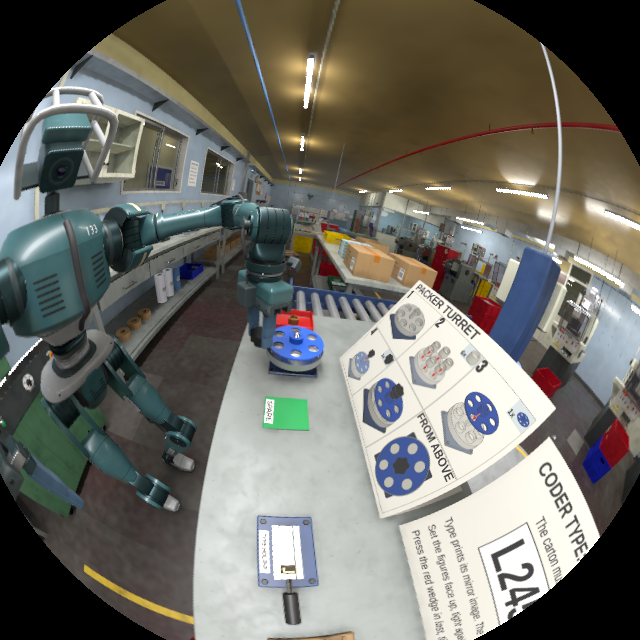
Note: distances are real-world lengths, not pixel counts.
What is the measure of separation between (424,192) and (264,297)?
7.780 meters

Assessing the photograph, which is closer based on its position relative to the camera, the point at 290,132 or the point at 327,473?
the point at 327,473

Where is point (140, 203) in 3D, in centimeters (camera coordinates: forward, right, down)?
(147.4, -192.8, -125.2)

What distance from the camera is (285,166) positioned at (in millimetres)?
6603

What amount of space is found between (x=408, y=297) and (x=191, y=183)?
11.922 feet

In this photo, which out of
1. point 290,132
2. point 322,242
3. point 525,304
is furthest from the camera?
point 290,132

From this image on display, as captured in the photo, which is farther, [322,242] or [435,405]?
[322,242]

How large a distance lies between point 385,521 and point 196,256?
4.283 meters

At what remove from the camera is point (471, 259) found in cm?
460.9

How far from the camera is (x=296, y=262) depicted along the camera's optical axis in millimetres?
402

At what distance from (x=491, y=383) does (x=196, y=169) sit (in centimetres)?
401.3

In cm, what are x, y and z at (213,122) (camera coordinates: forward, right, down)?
(222.0, -183.5, -340.3)

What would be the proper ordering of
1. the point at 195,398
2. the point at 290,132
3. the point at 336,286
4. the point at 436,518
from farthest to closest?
the point at 290,132 > the point at 336,286 > the point at 195,398 > the point at 436,518

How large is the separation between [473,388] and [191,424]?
2.891 feet

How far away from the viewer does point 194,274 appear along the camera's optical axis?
250.9 centimetres

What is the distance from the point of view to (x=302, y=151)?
173.05 inches

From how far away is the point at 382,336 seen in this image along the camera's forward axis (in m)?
0.494

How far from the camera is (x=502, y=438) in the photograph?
17.3 cm

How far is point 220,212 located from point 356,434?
0.625m

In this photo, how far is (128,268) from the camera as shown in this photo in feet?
1.200

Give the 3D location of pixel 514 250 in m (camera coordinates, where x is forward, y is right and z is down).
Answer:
(4.928, 6.714, -2.399)

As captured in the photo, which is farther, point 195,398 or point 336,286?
point 336,286

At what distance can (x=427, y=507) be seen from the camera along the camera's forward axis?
241 millimetres
